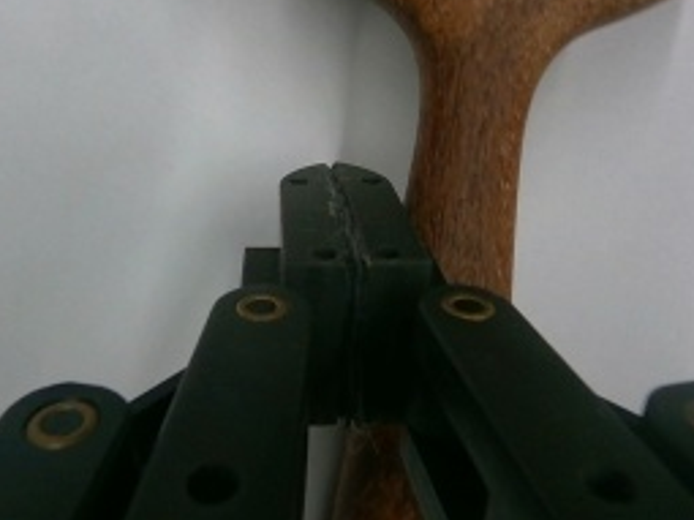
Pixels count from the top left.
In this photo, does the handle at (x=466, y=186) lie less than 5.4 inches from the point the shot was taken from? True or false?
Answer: true
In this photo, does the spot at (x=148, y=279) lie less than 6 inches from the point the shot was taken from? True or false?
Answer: true
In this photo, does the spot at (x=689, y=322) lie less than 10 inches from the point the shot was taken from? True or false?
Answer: true
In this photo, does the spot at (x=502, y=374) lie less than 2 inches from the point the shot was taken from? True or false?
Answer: false
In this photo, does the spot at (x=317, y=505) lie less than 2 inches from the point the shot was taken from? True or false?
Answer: false
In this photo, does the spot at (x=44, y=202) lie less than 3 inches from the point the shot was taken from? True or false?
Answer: false
